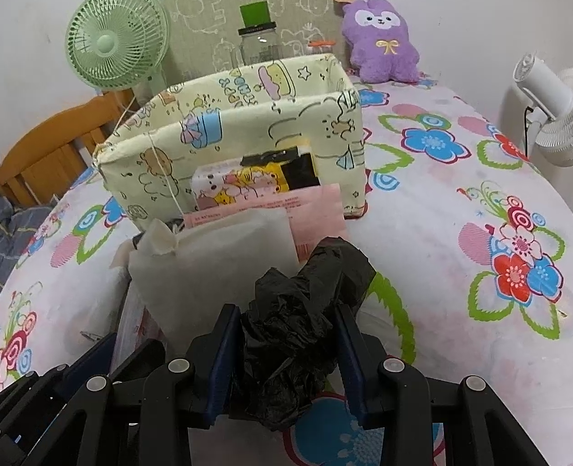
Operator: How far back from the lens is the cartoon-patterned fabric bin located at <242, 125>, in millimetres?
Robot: 156 mm
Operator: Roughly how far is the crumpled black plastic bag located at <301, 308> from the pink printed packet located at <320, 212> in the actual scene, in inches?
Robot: 2.7 in
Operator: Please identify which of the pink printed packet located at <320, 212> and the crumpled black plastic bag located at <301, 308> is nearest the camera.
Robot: the crumpled black plastic bag
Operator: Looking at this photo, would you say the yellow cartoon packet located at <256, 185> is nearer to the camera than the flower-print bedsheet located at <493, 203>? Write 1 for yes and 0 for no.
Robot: 1
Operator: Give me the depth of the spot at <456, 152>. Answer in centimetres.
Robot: 25.4 cm
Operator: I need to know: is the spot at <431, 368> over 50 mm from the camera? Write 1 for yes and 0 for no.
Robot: 1
